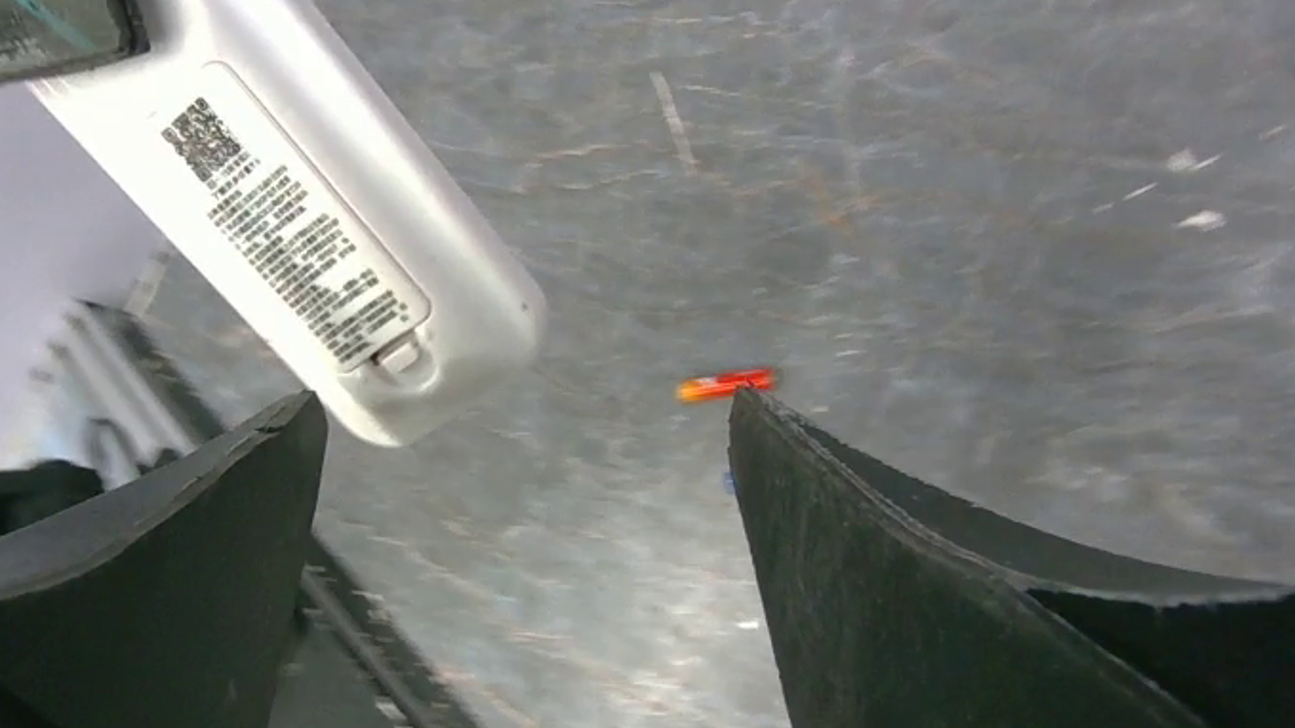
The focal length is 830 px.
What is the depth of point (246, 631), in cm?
10.9
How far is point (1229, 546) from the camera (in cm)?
27.4
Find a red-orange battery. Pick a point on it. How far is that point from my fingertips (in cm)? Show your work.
Where the fingertips would meet: pixel (523, 410), depth ≈ 14.9 cm
Red-orange battery: pixel (711, 387), depth ≈ 38.0 cm
Ahead = object depth - fingertip depth = 38.0 - 14.9 = 23.1 cm
Right of the fingertips ≈ 8.5 cm
Down from the fingertips ≈ 1.7 cm
Total distance = √(ahead² + right² + down²) = √(23.1² + 8.5² + 1.7²) = 24.7 cm
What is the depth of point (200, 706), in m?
0.095
